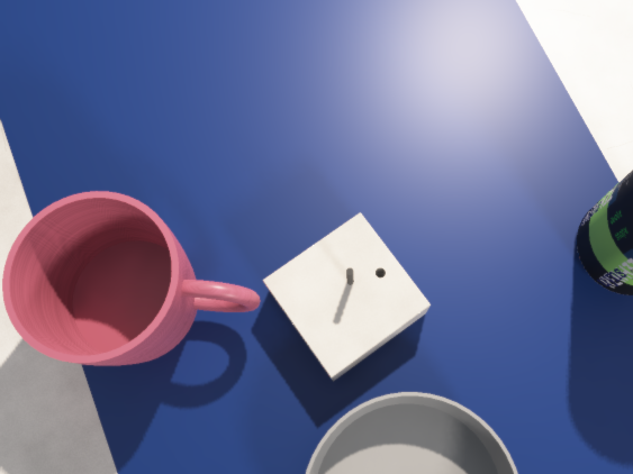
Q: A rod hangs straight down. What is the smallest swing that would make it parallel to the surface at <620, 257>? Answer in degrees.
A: 0
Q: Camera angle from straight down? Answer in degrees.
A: 15
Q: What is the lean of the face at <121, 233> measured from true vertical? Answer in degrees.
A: 7
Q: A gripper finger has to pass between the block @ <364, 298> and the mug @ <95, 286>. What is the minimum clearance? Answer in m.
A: 0.008
